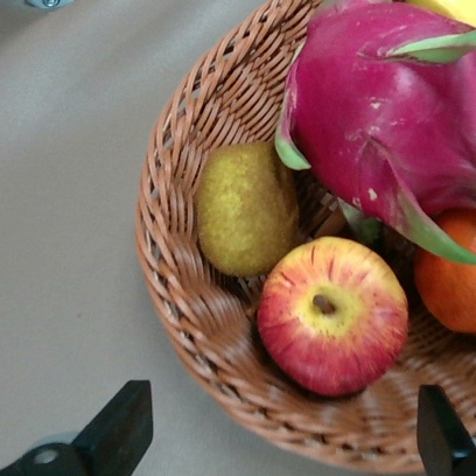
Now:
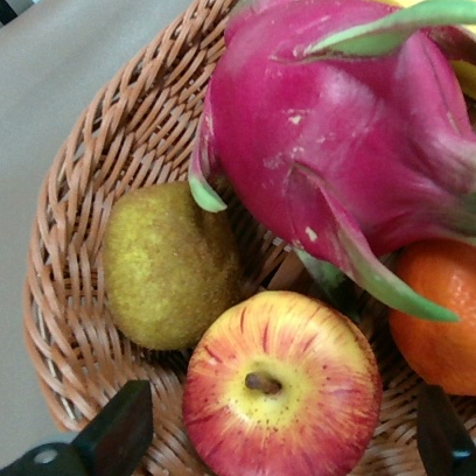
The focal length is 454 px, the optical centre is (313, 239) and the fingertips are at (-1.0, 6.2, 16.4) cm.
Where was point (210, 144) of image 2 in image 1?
[293, 115]
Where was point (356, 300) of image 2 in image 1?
[386, 254]
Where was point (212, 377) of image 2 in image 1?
[287, 295]
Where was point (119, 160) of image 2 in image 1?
[210, 119]
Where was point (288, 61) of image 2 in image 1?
[373, 58]
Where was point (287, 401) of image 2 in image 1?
[342, 318]
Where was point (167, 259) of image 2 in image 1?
[255, 203]
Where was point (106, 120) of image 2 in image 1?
[206, 85]
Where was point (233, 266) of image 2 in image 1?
[296, 215]
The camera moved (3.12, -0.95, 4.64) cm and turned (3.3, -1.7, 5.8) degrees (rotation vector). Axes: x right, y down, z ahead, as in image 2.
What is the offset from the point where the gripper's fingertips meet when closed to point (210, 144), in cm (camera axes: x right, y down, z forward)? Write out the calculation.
In image 1: (293, 115)
Lens distortion: small
Corrected for the turn = (293, 115) rotated by (-3.3, 1.7, -5.8) degrees = (296, 145)
Shift in x = 296 - 210 = 86 px
Pixels from centre = 296 - 313 = -17 px
Depth = (focal length * move right - pixels from centre * move ahead) / shift = (454 * 3.12 - (-17) * 4.64) / 86 = (1416.48 - (-78.88)) / 86 = 1495.36 / 86 = 17.4 cm
Right of the camera = (x - centre x) * depth / focal length = (210 - 313) * 17.4 / 454 = -3.9 cm
Down from the camera = (y - centre y) * depth / focal length = (144 - 239) * 17.4 / 454 = -3.6 cm
From the fingertips = (right, down, depth) - fingertips = (-3.9, -3.6, 17.4) - (-1.0, 6.2, 16.4) = (-2.9, -9.8, 1.0) cm
Between the fingers? no
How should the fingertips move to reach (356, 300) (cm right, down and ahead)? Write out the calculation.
In image 1: (386, 254)
Lens distortion: small
Corrected for the turn = (386, 254) rotated by (-3.3, 1.7, -5.8) degrees = (403, 272)
Shift in x = 403 - 356 = 47 px
Pixels from centre = 403 - 313 = 90 px
Depth = (focal length * move right - pixels from centre * move ahead) / shift = (454 * 3.12 - 90 * 4.64) / 47 = (1416.48 - 417.6) / 47 = 998.88 / 47 = 21.3 cm
Right of the camera = (x - centre x) * depth / focal length = (356 - 313) * 21.3 / 454 = 2.0 cm
Down from the camera = (y - centre y) * depth / focal length = (300 - 239) * 21.3 / 454 = 2.9 cm
From the fingertips = (right, down, depth) - fingertips = (2.0, 2.9, 21.3) - (-1.0, 6.2, 16.4) = (3.0, -3.3, 4.9) cm
Between the fingers? no
